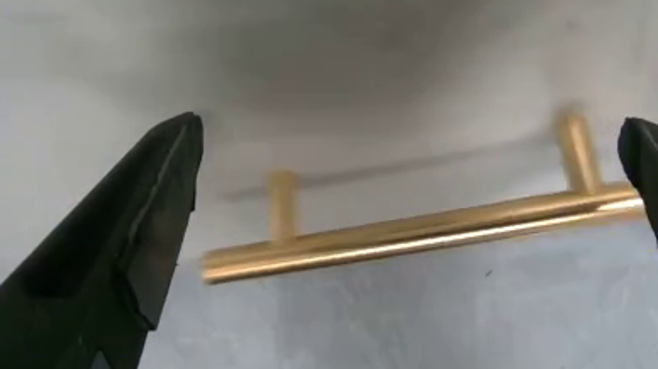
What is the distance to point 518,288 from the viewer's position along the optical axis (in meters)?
0.572

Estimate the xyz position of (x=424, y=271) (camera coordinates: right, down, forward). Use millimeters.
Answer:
(106, 94, 607)

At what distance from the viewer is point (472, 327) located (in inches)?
22.74

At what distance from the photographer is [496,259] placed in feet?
1.920

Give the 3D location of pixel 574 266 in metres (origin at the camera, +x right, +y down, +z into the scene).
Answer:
(0.253, 0.085, 0.559)

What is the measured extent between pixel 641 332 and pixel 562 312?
0.248ft

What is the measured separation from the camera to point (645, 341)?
52.5 cm

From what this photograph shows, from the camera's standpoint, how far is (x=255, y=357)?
2.117 feet

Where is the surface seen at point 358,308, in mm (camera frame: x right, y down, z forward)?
(34, 136, 621)

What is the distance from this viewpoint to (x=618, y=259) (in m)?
0.547

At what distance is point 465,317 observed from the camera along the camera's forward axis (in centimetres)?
58.2

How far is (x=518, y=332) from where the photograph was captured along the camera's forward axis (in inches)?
22.13

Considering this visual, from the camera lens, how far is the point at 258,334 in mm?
651
